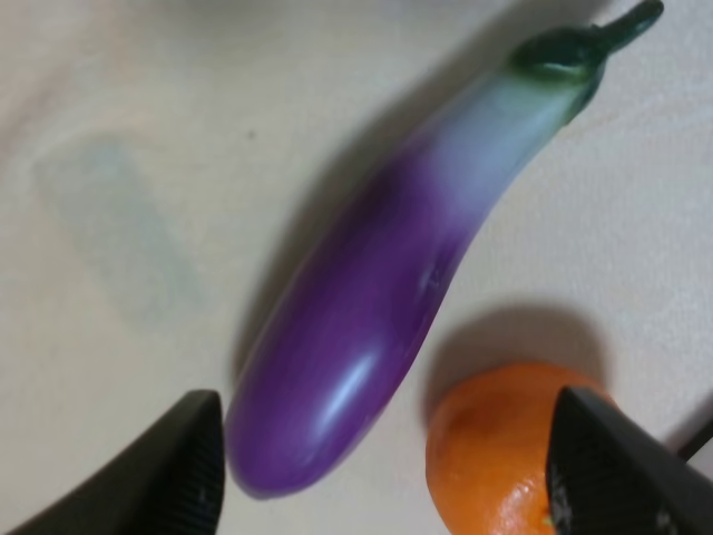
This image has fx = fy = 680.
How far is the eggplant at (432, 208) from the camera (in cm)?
18.0
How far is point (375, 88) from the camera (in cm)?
19.4
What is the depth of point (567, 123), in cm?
17.6
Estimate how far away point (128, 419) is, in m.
0.23
